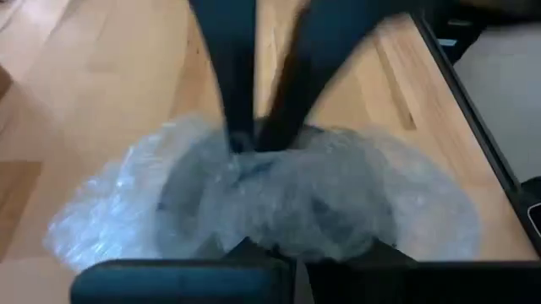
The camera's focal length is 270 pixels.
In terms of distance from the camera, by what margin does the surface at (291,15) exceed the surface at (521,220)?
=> 110 mm
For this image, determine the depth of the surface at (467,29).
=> 528 mm
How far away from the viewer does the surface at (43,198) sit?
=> 193 mm
